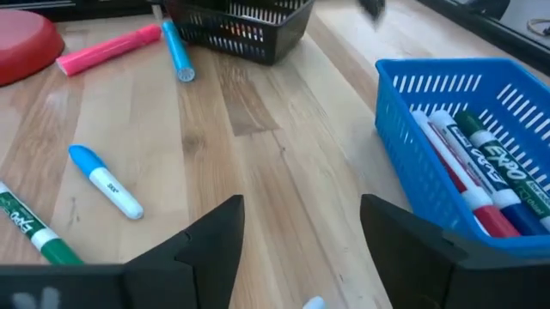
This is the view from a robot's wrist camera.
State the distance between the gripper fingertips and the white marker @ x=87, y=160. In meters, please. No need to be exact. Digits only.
0.17
